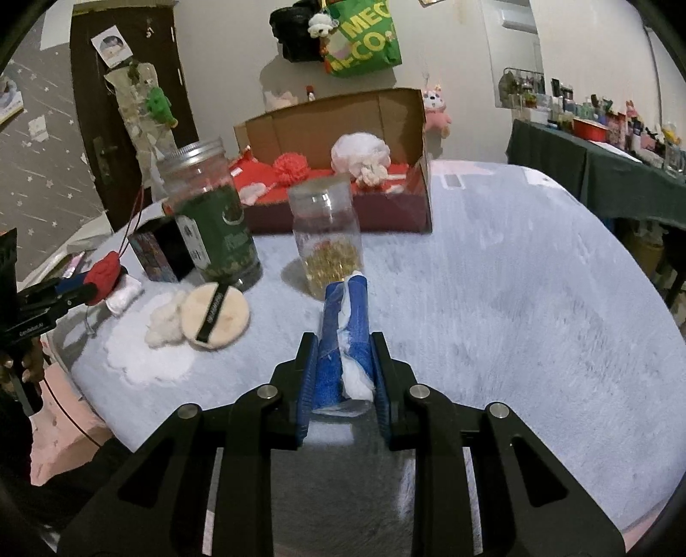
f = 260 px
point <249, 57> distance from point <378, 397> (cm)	164.5
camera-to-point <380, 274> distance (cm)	19.9
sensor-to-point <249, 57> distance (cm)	103.5
